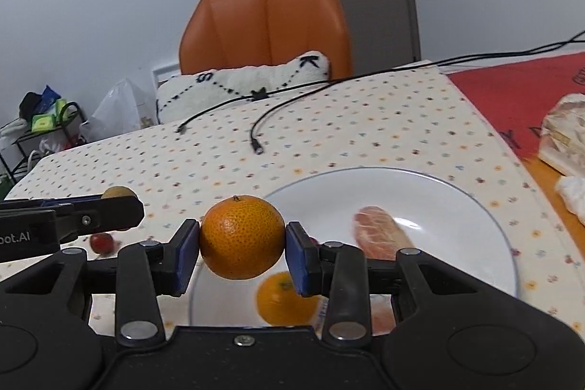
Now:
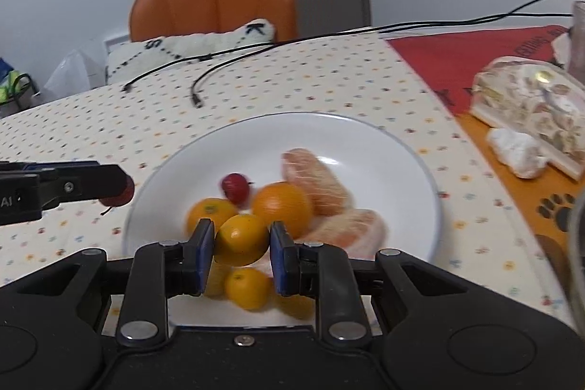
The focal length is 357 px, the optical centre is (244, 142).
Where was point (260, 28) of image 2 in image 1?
[314, 61]
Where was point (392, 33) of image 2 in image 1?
[452, 66]
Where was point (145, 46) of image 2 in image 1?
[196, 79]
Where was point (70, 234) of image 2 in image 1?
hidden
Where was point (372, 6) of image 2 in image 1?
[420, 34]
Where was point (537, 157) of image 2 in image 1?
out of view
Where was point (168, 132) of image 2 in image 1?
[228, 181]
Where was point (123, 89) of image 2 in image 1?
[177, 130]
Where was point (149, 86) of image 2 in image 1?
[205, 127]
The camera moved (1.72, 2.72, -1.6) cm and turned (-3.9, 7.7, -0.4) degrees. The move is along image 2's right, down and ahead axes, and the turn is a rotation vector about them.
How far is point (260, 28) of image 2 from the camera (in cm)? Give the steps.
Match in image 1: (314, 61)
Lens distortion: small
With the camera's turn undone = (314, 61) rotated by (3.9, -7.7, 0.4) degrees = (267, 37)
Disparity in y = 37 - 28 = 9 px, too small to triangulate
Estimated depth: about 79.0 cm
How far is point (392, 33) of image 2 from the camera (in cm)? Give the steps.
Match in image 1: (452, 66)
Lens distortion: too large to triangulate
Estimated depth: about 52.3 cm
